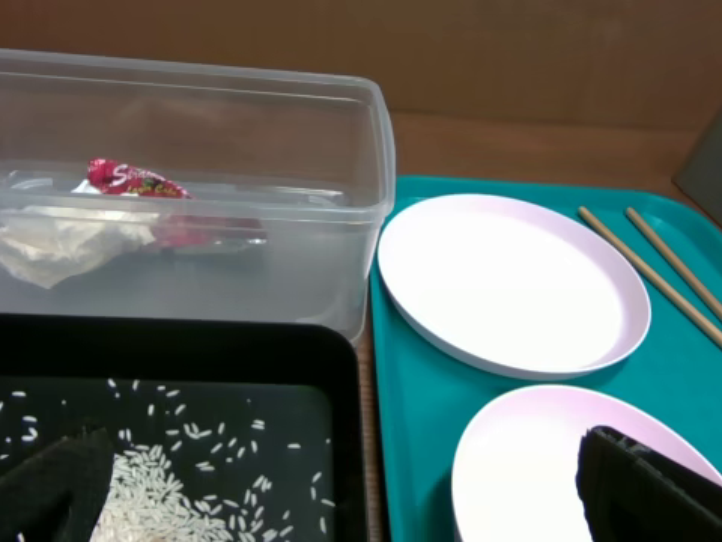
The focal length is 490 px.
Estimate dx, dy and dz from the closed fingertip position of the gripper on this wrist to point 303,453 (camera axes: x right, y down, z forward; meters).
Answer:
(-0.026, 0.058, 0.150)

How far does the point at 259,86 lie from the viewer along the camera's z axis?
0.365 meters

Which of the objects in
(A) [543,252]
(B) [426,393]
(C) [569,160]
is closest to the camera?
(B) [426,393]

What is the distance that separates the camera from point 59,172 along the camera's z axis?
399mm

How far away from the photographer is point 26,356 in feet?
0.827

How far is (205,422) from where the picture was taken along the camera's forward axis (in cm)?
25.1

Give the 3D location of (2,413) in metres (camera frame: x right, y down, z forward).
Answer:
(-0.182, 0.072, 0.241)

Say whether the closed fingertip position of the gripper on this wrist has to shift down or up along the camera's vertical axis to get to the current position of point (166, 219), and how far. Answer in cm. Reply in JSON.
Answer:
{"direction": "up", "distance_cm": 5.9}

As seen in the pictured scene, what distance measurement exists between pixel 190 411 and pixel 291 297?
0.081 meters

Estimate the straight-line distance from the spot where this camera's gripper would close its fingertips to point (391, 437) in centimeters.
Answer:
15.6

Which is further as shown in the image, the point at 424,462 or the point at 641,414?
the point at 424,462

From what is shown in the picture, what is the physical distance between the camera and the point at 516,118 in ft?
2.006

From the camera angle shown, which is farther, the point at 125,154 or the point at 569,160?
the point at 569,160

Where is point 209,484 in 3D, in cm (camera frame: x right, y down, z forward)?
(-7.1, 10.0, 22.7)

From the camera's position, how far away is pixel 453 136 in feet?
1.834

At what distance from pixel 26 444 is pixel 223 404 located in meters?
0.094

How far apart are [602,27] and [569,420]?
1.612 feet

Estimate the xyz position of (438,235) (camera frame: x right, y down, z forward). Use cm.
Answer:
(6.0, -2.7, 38.3)

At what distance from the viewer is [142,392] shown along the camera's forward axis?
0.854 ft

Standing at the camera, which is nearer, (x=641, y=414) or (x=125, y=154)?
(x=641, y=414)

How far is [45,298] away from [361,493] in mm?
213

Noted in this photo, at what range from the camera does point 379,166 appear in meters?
0.285

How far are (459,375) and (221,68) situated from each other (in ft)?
0.915

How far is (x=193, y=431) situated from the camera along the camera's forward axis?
24.6 cm

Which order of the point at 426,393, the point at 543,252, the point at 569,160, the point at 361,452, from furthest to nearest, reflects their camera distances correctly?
1. the point at 569,160
2. the point at 543,252
3. the point at 426,393
4. the point at 361,452

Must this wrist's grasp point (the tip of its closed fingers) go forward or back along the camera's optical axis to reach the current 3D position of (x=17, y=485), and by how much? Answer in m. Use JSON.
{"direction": "back", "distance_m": 0.028}

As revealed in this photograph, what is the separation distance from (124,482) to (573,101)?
61.1cm
